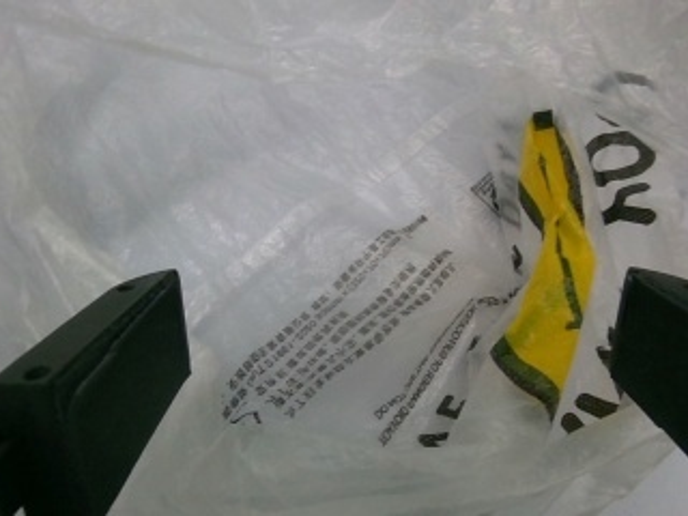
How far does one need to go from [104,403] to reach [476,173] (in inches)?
7.26

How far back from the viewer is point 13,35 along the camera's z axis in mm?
189

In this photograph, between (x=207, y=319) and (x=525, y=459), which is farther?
(x=207, y=319)

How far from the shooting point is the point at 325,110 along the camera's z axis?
0.693 feet

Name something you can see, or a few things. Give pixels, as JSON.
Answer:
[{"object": "crumpled printed film", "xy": [271, 162]}]

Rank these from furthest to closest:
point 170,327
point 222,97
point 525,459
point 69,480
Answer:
1. point 222,97
2. point 525,459
3. point 170,327
4. point 69,480

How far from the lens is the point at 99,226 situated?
0.170 metres

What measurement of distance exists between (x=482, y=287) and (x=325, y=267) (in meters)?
0.062

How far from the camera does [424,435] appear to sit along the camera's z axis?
0.524 ft

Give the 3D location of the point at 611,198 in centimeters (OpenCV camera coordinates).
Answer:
(9.3, -2.0, 15.9)

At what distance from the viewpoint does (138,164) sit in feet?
0.598

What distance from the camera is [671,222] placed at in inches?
6.01

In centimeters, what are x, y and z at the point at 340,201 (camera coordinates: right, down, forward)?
(-0.1, -2.3, 19.2)

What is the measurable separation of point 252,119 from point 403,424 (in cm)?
13.8

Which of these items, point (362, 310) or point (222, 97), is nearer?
point (362, 310)

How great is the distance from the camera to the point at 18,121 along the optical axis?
17.6 cm

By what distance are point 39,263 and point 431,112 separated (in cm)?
17.3

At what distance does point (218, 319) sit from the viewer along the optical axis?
0.159m
